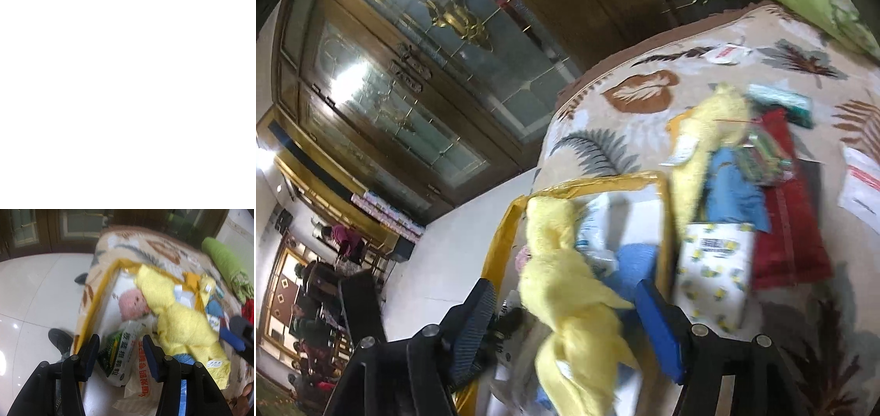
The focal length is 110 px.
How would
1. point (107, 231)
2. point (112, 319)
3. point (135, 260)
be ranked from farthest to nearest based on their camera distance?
point (107, 231) → point (135, 260) → point (112, 319)

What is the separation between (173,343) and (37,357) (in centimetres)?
66.2

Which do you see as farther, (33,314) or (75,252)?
(75,252)

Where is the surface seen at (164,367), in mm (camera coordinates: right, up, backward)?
(28, -41, -69)

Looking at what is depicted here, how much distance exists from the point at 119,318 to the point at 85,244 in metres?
1.018

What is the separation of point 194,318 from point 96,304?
4.59 inches

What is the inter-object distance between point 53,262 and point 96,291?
37.62 inches

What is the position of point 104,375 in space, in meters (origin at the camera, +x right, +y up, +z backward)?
(-0.028, -0.080, -0.120)

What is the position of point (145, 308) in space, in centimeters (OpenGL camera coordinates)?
(2.7, 0.5, -15.9)

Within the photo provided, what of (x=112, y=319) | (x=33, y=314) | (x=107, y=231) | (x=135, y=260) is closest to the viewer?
(x=112, y=319)

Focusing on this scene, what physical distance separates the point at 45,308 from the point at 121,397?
701 millimetres

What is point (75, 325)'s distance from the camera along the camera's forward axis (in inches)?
22.18

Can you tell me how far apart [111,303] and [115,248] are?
206 mm

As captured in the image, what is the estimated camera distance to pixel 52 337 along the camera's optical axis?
434 mm

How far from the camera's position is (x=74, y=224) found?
2.115 feet

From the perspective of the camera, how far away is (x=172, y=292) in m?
0.139

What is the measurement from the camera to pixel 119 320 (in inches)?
6.47

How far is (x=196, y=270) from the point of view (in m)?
0.353

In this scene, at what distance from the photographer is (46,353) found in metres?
0.440

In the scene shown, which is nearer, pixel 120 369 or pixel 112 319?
pixel 120 369

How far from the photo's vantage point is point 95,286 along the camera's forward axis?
20.2 cm

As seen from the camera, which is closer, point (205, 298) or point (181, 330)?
point (181, 330)

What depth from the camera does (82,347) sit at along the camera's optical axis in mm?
89
